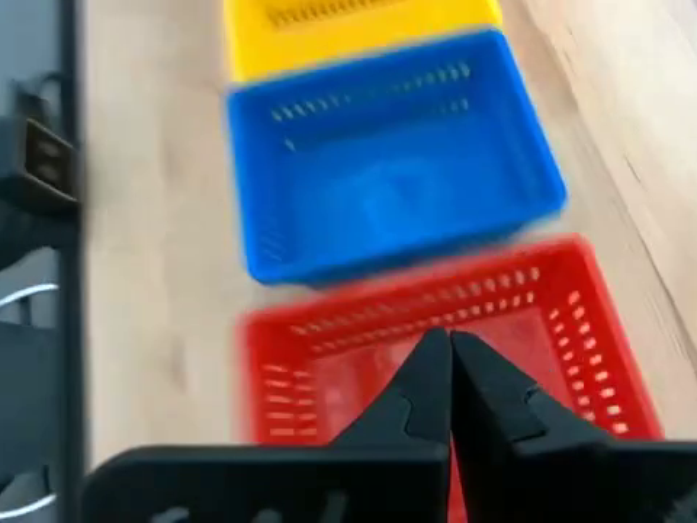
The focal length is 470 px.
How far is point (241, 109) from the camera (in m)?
0.248
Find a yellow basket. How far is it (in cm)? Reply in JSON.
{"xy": [291, 35], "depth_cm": 33.4}
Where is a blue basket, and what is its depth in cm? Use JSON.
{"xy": [398, 169], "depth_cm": 29.9}
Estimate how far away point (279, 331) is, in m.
0.229
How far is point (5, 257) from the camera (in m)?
0.296
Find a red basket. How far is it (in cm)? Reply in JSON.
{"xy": [523, 297], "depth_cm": 25.2}
